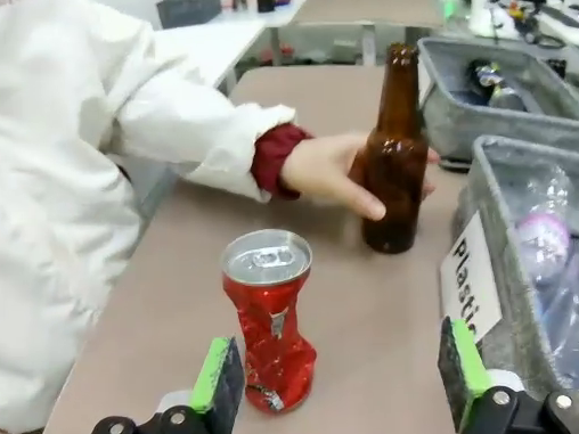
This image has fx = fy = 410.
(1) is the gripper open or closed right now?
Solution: it's open, with the two fingers spread wide apart.
(2) distance from camera to the surface at [546, 267] in millimeters? Answer in a sentence.
Solution: From the lens, the surface at [546, 267] is about 301 millimetres away.
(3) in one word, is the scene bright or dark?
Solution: bright
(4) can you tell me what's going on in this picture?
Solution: a person in a white coat is holding a brown glass bottle on a table, with a crumpled red can in front of the gripper and grey bins off to the right, one of them labelled plastic.
(5) is the surface at [514, 15] further away than 720 millimetres from cam
Solution: yes
(6) Which would the camera see as farther away: the surface at [344, 392] or the surface at [540, 370]? Answer in a sentence.
Solution: Of the pair the surface at [344, 392] and the surface at [540, 370], the one farther out is the surface at [344, 392].
(7) I want the depth gap: how far behind the red can at [269, 321] is the surface at [381, 366] in millimeters? Answer in a sentence.
Solution: Along the optical axis, the surface at [381, 366] is offset behind the red can at [269, 321] by 78 millimetres.
